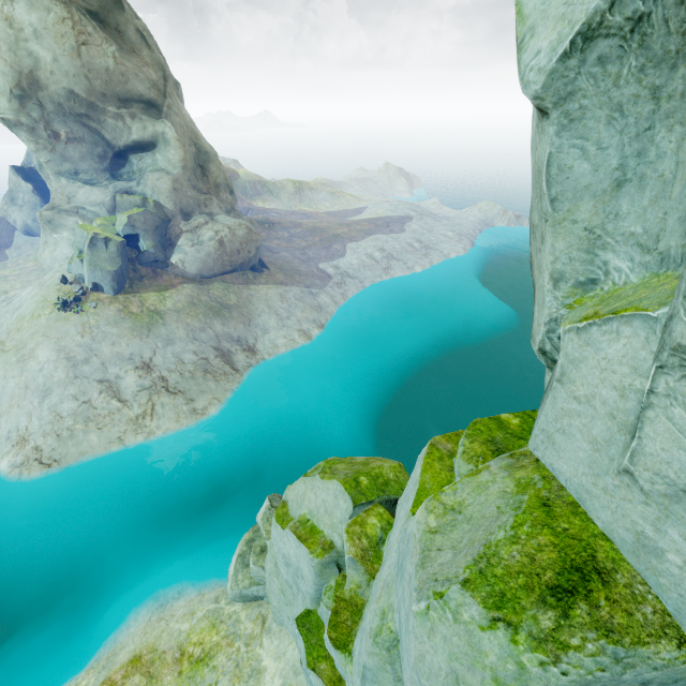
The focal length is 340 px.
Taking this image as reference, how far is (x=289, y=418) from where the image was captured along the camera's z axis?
25.5m

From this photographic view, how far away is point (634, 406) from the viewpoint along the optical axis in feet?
6.71

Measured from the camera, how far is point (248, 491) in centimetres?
2294

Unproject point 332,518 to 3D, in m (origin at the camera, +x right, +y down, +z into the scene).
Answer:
(-0.28, 4.74, 9.28)

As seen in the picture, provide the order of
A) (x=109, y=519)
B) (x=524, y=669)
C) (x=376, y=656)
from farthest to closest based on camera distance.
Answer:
(x=109, y=519) → (x=376, y=656) → (x=524, y=669)

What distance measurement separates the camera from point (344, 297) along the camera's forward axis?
3838 cm

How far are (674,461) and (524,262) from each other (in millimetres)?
68772

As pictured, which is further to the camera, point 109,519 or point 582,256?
point 109,519

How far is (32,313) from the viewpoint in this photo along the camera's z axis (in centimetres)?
2422

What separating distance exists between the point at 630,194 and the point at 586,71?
0.78m

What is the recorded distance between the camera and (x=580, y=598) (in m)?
2.20

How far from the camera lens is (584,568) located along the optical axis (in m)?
2.27

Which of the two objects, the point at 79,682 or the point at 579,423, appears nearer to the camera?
the point at 579,423

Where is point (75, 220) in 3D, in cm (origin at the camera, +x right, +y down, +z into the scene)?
(-2183, -1002, 2800)

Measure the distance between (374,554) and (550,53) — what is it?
7169 millimetres

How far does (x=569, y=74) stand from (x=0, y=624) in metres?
29.5

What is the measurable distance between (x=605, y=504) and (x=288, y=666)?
13746 millimetres

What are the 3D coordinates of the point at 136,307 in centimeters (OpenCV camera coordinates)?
(-1545, -269, 2569)

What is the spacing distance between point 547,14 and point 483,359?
4005cm

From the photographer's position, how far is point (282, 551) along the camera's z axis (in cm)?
1077

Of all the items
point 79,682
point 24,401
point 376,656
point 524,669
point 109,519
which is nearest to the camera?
point 524,669

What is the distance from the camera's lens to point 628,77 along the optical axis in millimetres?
1894

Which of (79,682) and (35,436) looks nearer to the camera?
(79,682)
